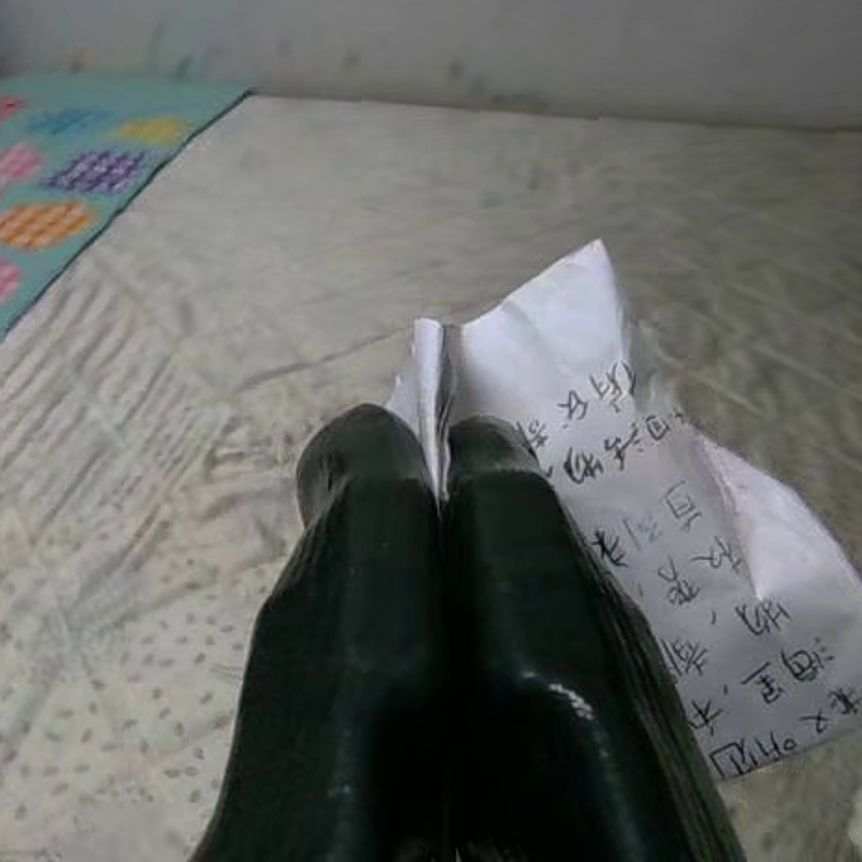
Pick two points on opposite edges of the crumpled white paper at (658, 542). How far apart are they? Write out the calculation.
True span ~ 7.1 cm
Opposite edges: (479, 317), (818, 742)
Apparent span = sqrt((818 - 479)**2 + (742 - 317)**2) = 544 px
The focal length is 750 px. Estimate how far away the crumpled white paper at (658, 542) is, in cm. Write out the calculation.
Distance from the camera = focal length * true span / apparent span = 750 * 7.1 / 544 = 9.8 cm
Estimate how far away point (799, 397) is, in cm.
66.6
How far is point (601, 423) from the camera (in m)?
0.11
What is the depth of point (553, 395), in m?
0.11
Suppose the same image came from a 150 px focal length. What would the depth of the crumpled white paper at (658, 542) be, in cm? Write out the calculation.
Distance from the camera = focal length * true span / apparent span = 150 * 7.1 / 544 = 2.0 cm
